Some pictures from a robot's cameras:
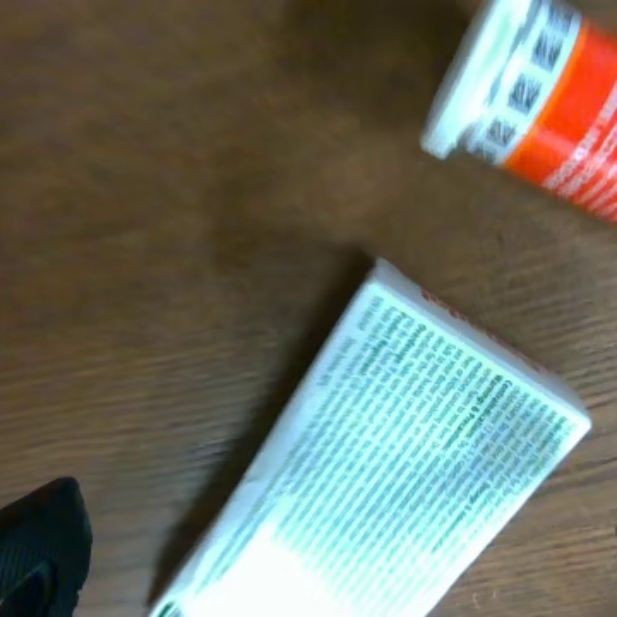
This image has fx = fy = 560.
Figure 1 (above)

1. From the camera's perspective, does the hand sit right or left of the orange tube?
left
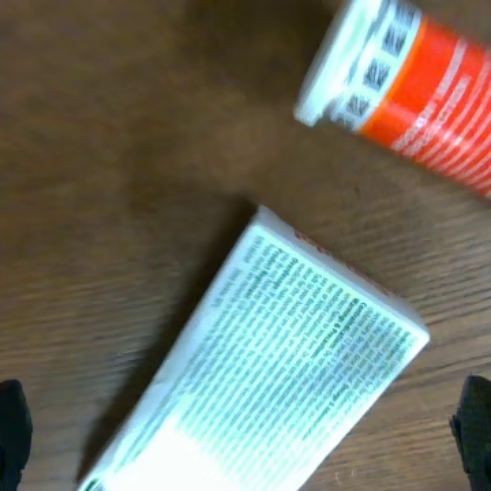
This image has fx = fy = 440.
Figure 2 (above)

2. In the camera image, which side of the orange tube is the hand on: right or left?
left
